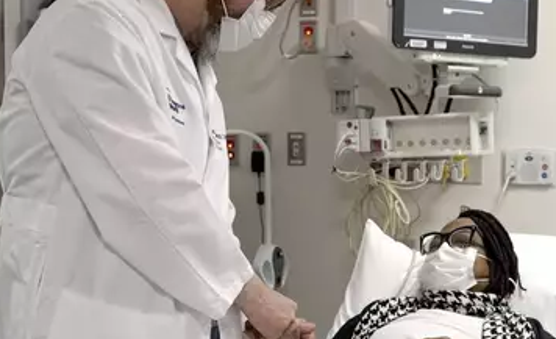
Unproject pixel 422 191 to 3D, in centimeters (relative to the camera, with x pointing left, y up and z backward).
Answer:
(-49, -7, -293)

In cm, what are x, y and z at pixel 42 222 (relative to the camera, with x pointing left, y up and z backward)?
(37, -8, -137)

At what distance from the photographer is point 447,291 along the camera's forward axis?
2.06 m

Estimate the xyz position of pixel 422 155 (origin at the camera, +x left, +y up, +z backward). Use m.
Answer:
(-0.46, 0.04, -2.75)

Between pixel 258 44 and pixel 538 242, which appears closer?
pixel 538 242

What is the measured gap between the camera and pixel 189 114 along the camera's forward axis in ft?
4.90

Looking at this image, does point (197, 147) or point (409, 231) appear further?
point (409, 231)

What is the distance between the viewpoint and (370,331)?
2.05 meters

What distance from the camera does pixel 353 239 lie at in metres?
3.03

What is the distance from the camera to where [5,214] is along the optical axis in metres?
1.45

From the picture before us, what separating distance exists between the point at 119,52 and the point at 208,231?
31 cm

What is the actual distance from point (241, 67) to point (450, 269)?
1439 mm

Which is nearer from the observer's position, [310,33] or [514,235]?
[514,235]

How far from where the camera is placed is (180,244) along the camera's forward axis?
1.35 m

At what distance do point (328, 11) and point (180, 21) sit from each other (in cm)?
159

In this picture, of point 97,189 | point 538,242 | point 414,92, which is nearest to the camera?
point 97,189

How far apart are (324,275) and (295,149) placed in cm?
47

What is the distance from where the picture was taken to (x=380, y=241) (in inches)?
98.4

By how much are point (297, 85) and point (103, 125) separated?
1.85 m

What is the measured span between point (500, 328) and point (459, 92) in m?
0.95

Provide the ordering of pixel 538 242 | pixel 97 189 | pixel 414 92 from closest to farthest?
pixel 97 189 < pixel 538 242 < pixel 414 92

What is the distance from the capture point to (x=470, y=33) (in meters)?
2.57

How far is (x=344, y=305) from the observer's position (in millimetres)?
2398
